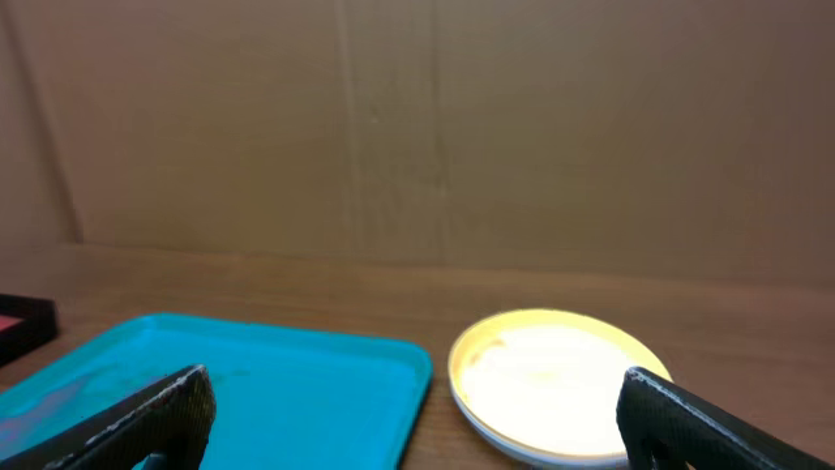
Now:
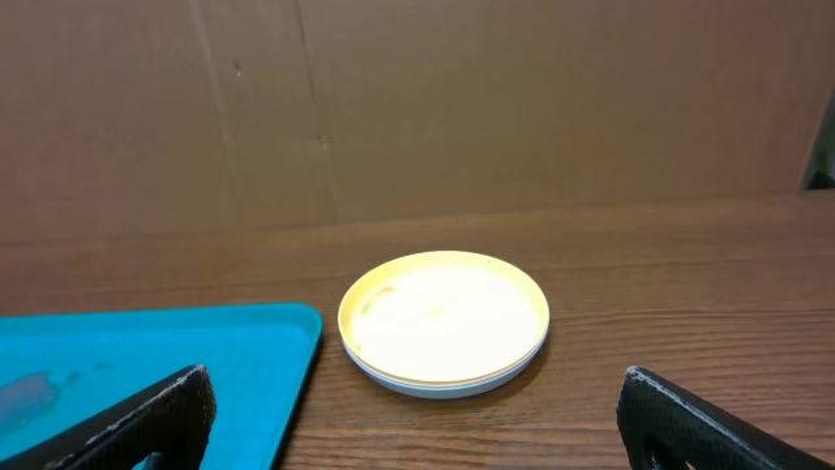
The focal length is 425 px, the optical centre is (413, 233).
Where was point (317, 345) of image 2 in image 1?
[426, 388]
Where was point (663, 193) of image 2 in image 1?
[820, 277]
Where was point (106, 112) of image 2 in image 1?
[260, 147]
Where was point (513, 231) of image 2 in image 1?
[631, 298]
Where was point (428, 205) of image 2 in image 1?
[539, 259]
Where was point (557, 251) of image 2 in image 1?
[683, 327]
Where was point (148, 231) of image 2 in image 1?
[276, 252]
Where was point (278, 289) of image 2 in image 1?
[388, 324]
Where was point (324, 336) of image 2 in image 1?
[432, 380]
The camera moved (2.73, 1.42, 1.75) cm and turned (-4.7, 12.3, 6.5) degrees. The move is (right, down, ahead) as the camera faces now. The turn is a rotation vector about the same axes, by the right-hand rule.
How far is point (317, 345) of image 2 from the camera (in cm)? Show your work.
Match in image 1: (426, 388)
Lens distortion: small
Corrected for the turn = (426, 388) rotated by (4.7, -12.3, -6.5) degrees = (350, 354)
Parallax in x = 350 - 317 = 33 px
Pixels from centre = 350 - 413 = -63 px
Depth = (focal length * move right - pixels from centre * move ahead) / parallax = (425 * 2.73 - (-63) * 1.75) / 33 = (1160.25 - (-110.25)) / 33 = 1270.5 / 33 = 38.5 cm
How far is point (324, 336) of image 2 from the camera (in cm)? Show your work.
Match in image 1: (432, 380)
Lens distortion: small
Corrected for the turn = (432, 380) rotated by (4.7, -12.3, -6.5) degrees = (355, 345)
Parallax in x = 355 - 324 = 31 px
Pixels from centre = 355 - 413 = -58 px
Depth = (focal length * move right - pixels from centre * move ahead) / parallax = (425 * 2.73 - (-58) * 1.75) / 31 = (1160.25 - (-101.5)) / 31 = 1261.75 / 31 = 40.7 cm
